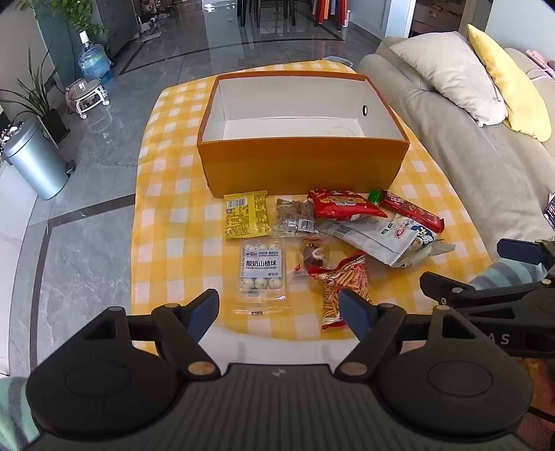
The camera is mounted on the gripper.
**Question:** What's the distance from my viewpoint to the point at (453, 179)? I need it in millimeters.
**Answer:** About 545 millimeters.

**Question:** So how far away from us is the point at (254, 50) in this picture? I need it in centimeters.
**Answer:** About 172 centimeters.

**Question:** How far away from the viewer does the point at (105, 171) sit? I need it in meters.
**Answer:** About 1.02 meters.

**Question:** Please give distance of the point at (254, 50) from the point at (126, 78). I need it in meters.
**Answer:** About 1.09 meters.

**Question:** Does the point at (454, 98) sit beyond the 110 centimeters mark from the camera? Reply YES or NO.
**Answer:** NO.

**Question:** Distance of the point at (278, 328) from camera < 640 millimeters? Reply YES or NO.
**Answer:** YES.

